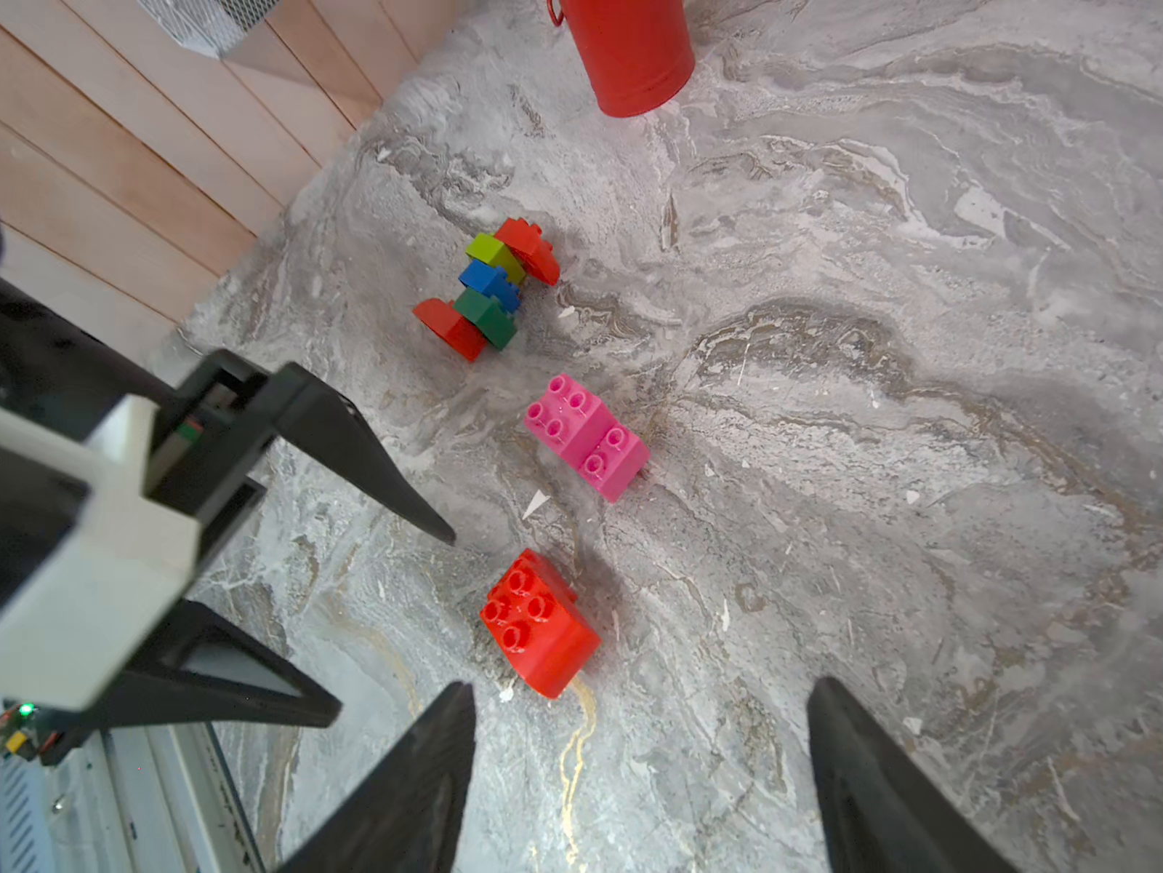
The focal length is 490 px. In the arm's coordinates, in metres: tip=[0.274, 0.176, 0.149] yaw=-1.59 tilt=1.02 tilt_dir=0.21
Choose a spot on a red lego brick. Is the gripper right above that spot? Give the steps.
Red lego brick: at (530, 613)
Where the gripper would land: (757, 718)
Gap right in the image ≈ -0.091 m
Gap up in the image ≈ 0.037 m
Image right, in the arm's axes = (cos(yaw), sin(yaw)) = (cos(-1.59), sin(-1.59)) = (-0.019, -1.000)
Image up, in the arm's axes = (-sin(yaw), cos(yaw)) = (1.000, -0.019)
Move = gap right × image right + gap up × image up = -0.091 × (-0.019, -1.000) + 0.037 × (1.000, -0.019) = (0.039, 0.090) m
New position = tip + move = (0.274, 0.176) + (0.039, 0.090) = (0.313, 0.266) m
Length of the move = √(0.039² + 0.090²) = 0.098 m
Lined up (within 0.02 m)? 0.098 ≥ 0.02, so no
